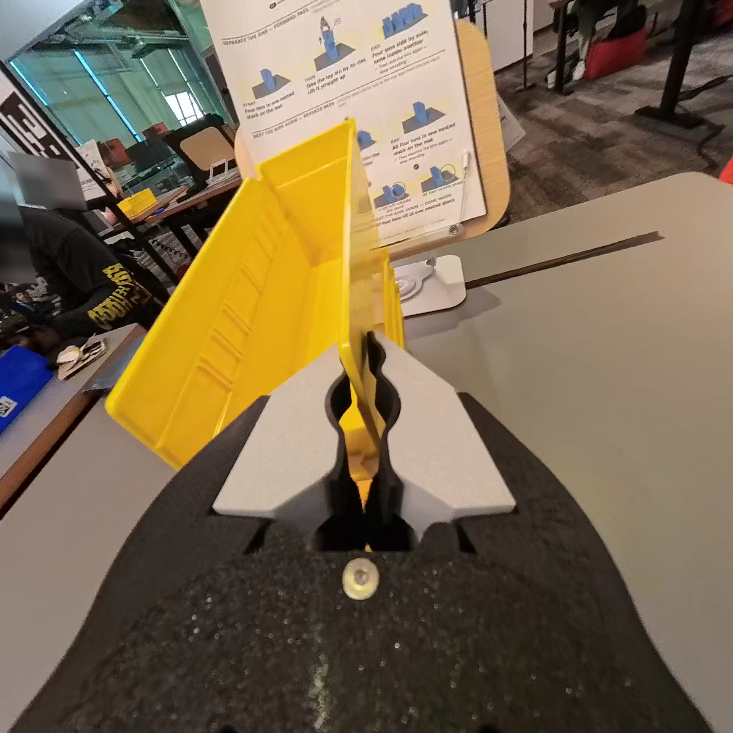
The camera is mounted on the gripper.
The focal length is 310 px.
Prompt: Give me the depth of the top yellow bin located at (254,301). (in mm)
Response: about 232 millimetres

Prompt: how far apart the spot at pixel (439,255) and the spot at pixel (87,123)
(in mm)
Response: about 6794 millimetres

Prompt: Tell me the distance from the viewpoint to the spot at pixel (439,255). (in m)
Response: about 0.623 metres

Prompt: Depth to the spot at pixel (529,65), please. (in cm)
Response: about 452.1 centimetres

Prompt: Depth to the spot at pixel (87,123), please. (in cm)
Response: about 460.0 centimetres

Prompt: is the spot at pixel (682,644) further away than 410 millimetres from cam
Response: no

